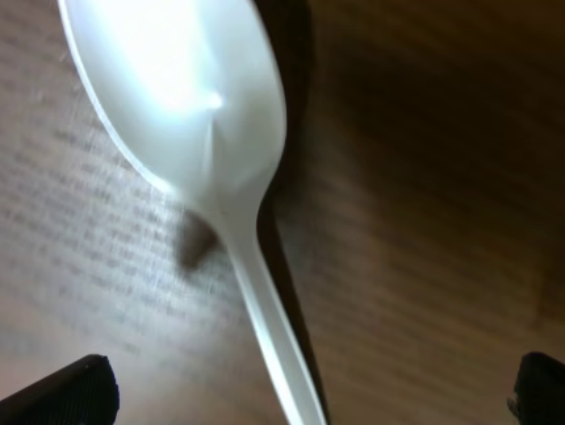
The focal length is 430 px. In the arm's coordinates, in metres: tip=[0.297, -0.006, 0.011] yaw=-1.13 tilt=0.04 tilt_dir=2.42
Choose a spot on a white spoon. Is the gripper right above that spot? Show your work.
White spoon: pixel (172, 55)
Spot straight below the gripper: (311, 320)
Error right in the image ≈ -0.028 m
Error up in the image ≈ 0.067 m
Image right, in the arm's axes = (cos(yaw), sin(yaw)) = (cos(-1.13), sin(-1.13)) = (0.427, -0.904)
Image up, in the arm's axes = (-sin(yaw), cos(yaw)) = (0.904, 0.427)
Move = error right × image right + error up × image up = -0.028 × (0.427, -0.904) + 0.067 × (0.904, 0.427) = (0.049, 0.054) m
New position = tip + move = (0.297, -0.006) + (0.049, 0.054) = (0.346, 0.048) m
Length of the move = √(0.049² + 0.054²) = 0.073 m
Lined up (within 0.02 m)? 0.073 ≥ 0.02, so no
